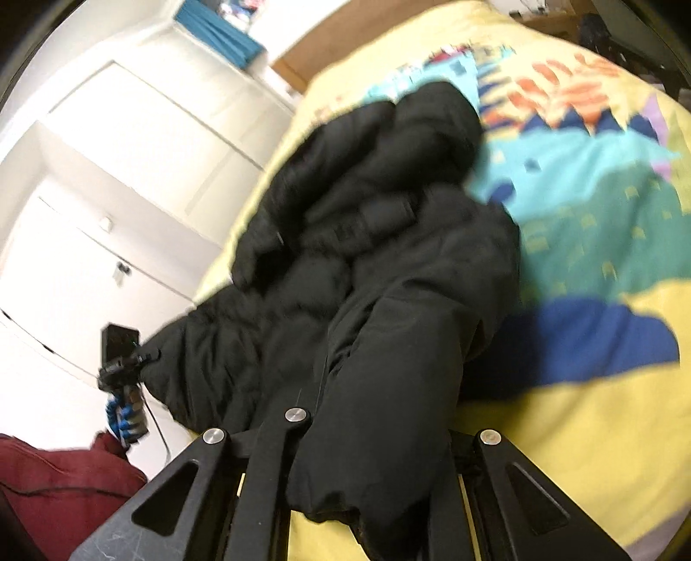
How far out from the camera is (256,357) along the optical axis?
0.31 meters

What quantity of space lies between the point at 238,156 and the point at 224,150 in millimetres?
107

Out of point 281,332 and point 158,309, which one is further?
point 158,309

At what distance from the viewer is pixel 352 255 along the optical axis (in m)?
0.26

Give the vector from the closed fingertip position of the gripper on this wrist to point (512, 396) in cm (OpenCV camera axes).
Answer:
(10.6, 3.2, 1.6)

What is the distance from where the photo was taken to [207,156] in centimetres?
129.9

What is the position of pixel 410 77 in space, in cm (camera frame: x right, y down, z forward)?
(18.2, -67.3, 61.2)

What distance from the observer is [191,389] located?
0.29m

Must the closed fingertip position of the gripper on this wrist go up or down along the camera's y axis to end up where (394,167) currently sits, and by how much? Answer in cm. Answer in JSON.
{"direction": "up", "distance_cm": 17.7}

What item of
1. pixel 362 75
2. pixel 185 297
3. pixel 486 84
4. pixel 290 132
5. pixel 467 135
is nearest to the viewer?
pixel 467 135

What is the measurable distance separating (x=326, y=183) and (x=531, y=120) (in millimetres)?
294

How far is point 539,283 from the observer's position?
17.2 centimetres

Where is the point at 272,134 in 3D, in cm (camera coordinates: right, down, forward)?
(-58.3, -117.3, 165.3)

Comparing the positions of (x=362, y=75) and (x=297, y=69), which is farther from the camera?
(x=297, y=69)

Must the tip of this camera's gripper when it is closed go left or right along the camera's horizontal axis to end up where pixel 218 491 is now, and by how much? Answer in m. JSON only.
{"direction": "left", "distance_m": 0.037}

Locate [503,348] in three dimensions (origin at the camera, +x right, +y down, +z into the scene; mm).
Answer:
(108, 39, 165)

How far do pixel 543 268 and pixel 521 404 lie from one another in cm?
10.8

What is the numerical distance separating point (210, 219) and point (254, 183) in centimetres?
40.6

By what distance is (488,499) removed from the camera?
4.7cm

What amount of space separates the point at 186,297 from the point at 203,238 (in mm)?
578

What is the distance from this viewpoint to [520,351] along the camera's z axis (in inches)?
6.16

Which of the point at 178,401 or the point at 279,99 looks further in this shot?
the point at 279,99

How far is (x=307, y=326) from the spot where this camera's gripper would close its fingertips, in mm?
137

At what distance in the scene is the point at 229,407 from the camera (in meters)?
0.28

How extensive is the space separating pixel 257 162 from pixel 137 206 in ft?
2.77

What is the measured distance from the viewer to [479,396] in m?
0.16

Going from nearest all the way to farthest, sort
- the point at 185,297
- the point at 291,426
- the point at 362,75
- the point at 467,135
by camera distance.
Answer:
1. the point at 291,426
2. the point at 467,135
3. the point at 362,75
4. the point at 185,297
